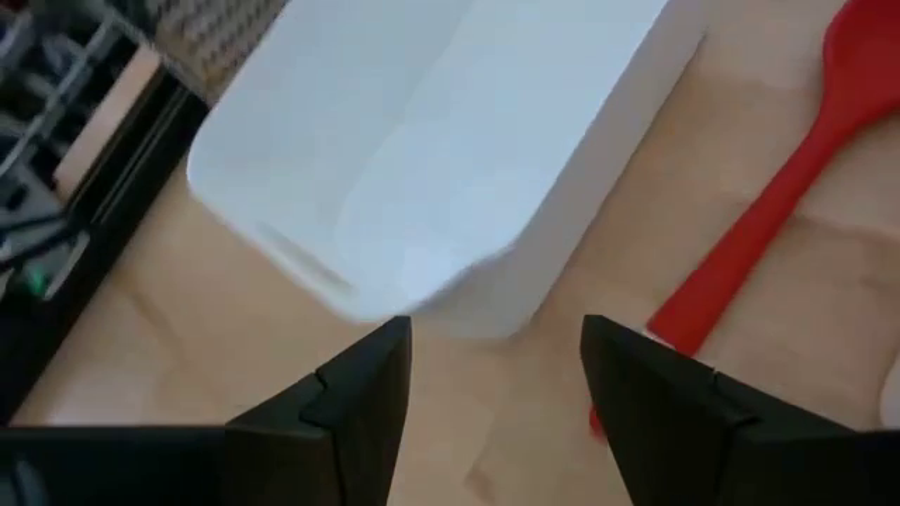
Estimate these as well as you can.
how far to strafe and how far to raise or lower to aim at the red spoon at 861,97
12.0 cm right and 5.3 cm up
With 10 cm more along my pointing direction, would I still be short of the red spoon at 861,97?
no
